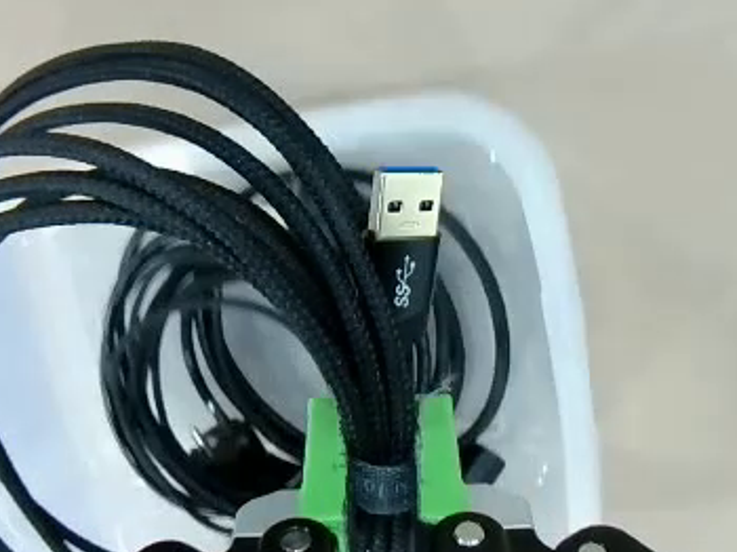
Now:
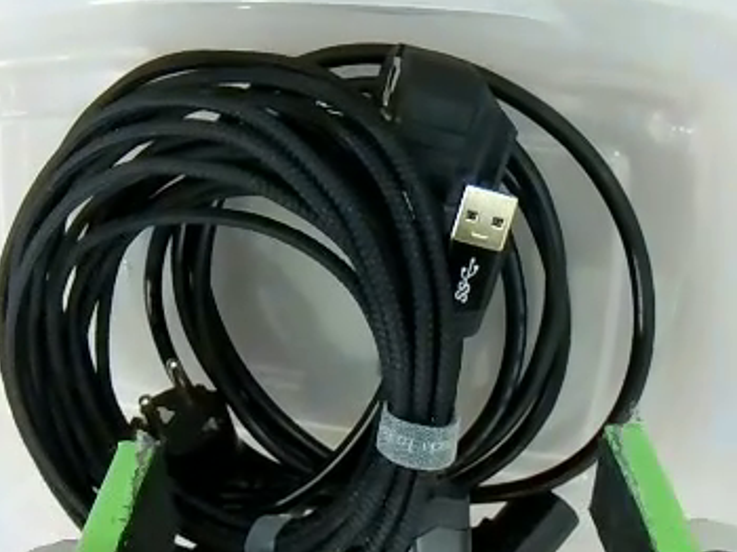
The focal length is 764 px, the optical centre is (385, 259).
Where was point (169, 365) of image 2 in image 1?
[210, 407]
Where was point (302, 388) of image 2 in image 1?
[296, 408]
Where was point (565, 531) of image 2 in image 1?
[490, 473]
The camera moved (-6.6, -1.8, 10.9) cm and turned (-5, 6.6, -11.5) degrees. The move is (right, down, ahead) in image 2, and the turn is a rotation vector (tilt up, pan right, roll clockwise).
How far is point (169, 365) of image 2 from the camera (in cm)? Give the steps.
Same point in image 1: (210, 407)
Lens distortion: small
Without the rotation = (210, 407) rotated by (5, -6.6, 11.5) degrees = (97, 296)
Disparity in x = 97 − 169 = -72 px
Pixels from centre = 97 − 385 = -288 px
Depth = (focal length × move right − pixels from centre × move ahead) / disparity = (764 × (-6.6) − (-288) × 10.9) / (-72) = (-5042.4 − (-3139.2)) / (-72) = -1903.2 / (-72) = 26.4 cm
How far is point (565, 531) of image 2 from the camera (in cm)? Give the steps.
Same point in image 1: (490, 473)
Lens distortion: too large to triangulate
Depth by eye ≈ 23.2 cm
